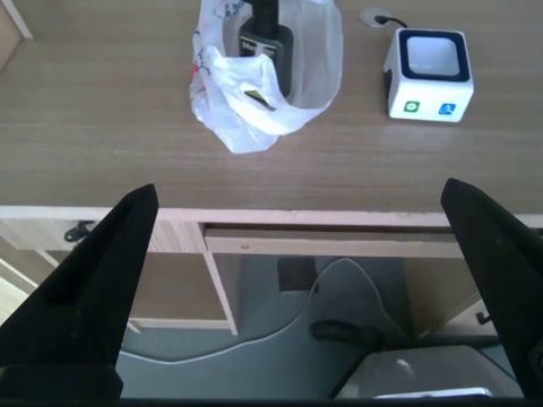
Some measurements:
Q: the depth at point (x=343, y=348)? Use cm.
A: 99.8 cm or so.
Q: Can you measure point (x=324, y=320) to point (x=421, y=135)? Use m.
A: Just about 0.681 m.
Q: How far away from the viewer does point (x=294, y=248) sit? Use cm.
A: 53.4 cm, roughly.
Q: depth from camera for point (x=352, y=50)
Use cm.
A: Depth: 59.1 cm.
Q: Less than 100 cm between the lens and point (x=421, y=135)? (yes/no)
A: yes
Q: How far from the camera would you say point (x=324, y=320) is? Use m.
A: It's 1.031 m away.
